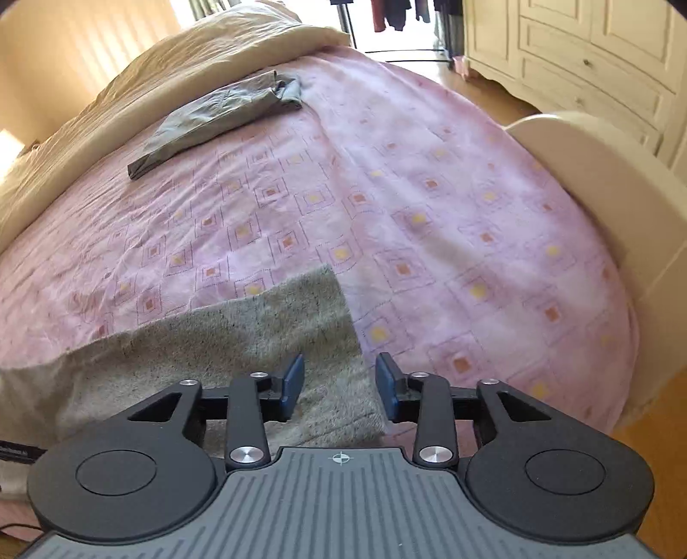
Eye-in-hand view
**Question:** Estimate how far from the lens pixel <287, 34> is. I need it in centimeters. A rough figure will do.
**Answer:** Maybe 66 cm.

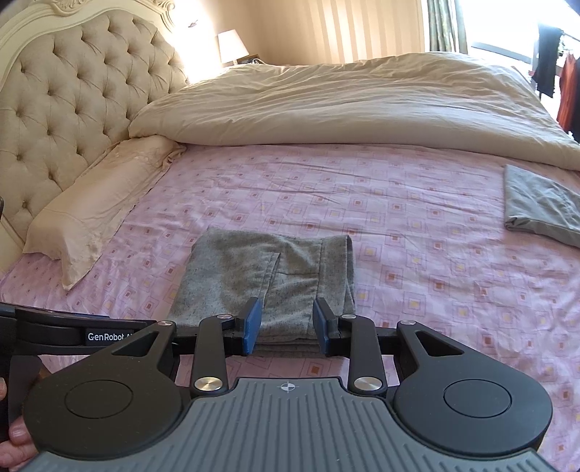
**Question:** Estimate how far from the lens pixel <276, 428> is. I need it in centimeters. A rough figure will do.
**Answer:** Maybe 4 cm.

